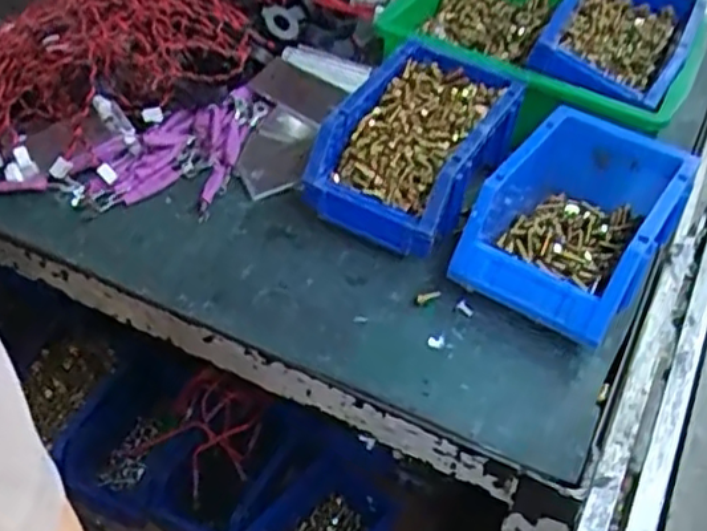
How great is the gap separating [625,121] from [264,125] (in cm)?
28.2

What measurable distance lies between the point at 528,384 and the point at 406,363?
0.077 meters

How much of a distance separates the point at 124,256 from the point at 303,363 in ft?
0.493

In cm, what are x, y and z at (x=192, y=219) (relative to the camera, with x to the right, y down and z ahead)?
(-11.5, -3.3, 57.3)

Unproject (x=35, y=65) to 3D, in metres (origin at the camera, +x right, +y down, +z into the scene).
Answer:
(-0.230, -0.145, 0.582)

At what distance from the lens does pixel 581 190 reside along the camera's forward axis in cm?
59.6

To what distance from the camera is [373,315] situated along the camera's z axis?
516 mm

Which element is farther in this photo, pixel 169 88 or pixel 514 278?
pixel 169 88

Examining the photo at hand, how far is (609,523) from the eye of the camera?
45.0 centimetres

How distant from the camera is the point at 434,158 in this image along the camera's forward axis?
0.546 m

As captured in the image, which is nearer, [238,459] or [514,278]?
[514,278]

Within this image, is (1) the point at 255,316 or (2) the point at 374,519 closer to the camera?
(1) the point at 255,316

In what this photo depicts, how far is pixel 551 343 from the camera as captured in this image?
1.653 ft

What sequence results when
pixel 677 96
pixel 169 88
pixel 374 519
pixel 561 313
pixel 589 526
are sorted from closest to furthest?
pixel 589 526
pixel 561 313
pixel 169 88
pixel 677 96
pixel 374 519

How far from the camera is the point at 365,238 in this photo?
55.0 cm

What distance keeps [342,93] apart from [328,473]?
1.395 feet

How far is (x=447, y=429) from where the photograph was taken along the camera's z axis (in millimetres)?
461

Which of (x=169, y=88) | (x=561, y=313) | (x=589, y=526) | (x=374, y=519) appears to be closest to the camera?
(x=589, y=526)

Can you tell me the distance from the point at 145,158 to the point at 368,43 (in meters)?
0.249

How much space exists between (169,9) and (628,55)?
388 millimetres

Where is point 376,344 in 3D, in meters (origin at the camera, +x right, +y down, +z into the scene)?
(0.014, 0.050, 0.507)

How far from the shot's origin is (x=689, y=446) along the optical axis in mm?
486

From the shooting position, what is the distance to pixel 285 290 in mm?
534
